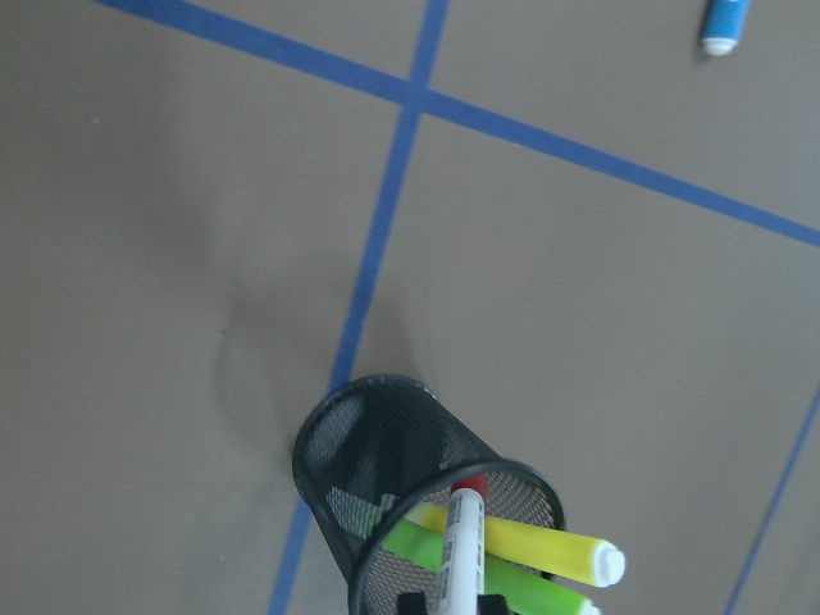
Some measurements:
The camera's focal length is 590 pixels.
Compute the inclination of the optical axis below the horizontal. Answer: about 60°
